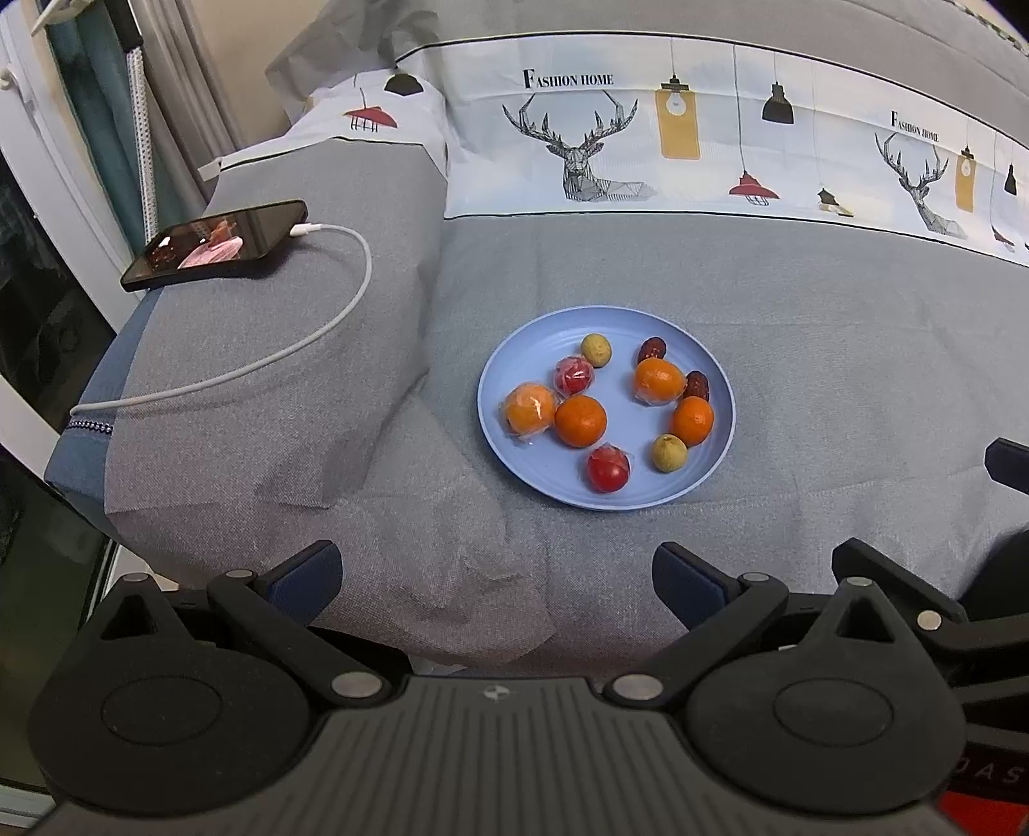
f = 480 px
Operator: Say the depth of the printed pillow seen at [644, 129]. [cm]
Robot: 56.3 centimetres
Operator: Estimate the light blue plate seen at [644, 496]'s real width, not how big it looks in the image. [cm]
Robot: 20.0 centimetres
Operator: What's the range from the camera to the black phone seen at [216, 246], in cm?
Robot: 28.2 centimetres
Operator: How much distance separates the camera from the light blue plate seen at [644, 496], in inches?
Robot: 12.7 inches
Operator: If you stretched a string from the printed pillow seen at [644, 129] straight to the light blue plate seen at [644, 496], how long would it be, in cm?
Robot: 54.1 centimetres
